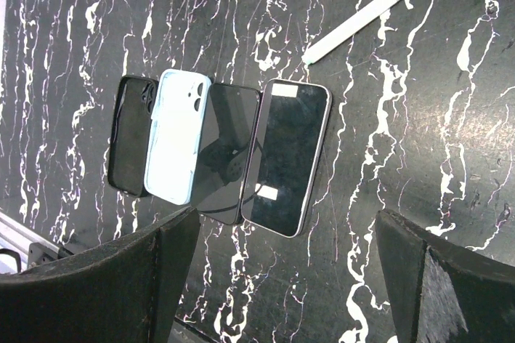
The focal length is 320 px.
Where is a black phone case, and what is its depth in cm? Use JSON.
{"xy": [137, 89], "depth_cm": 40.3}
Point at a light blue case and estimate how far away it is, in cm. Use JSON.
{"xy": [178, 113], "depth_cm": 37.1}
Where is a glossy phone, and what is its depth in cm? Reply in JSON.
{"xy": [293, 113], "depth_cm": 29.8}
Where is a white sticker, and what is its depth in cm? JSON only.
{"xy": [282, 90], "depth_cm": 30.3}
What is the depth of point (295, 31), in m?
0.305
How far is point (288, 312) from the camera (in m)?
0.318
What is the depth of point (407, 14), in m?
0.259
